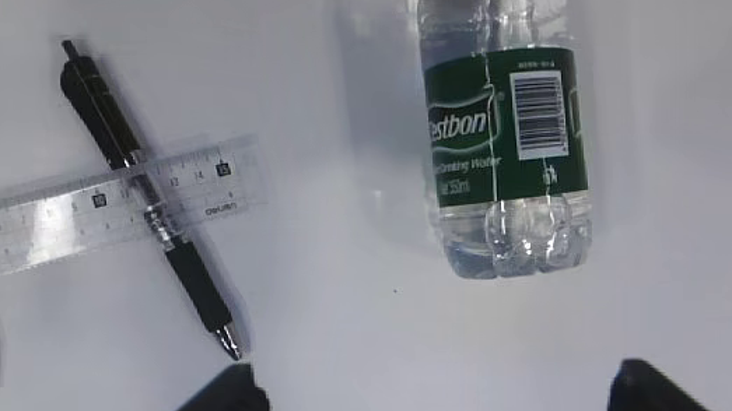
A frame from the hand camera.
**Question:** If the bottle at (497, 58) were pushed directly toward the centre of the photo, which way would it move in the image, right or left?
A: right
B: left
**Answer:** B

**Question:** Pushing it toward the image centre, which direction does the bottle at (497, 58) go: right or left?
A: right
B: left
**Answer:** B

